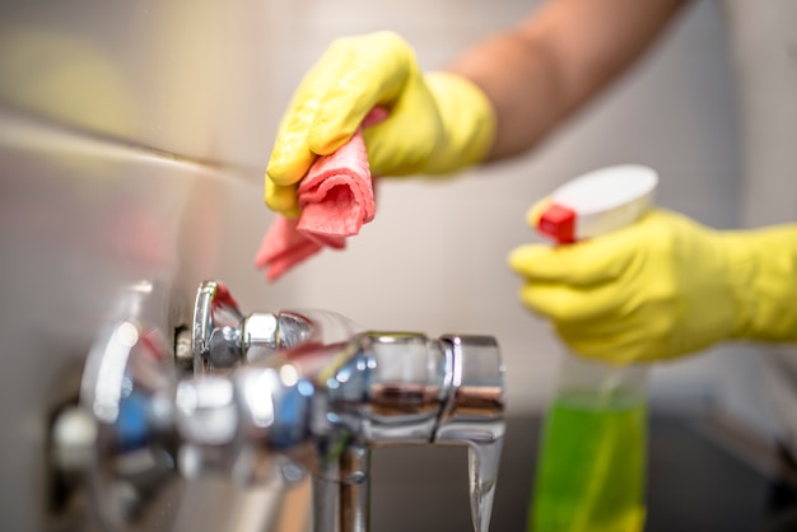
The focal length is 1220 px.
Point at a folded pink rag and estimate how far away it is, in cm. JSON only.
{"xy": [324, 206], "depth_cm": 87.4}
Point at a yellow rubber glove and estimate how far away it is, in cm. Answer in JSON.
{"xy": [391, 144], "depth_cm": 107.3}
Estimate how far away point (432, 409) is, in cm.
71.5
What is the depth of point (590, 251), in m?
1.225
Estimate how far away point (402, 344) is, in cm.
71.7
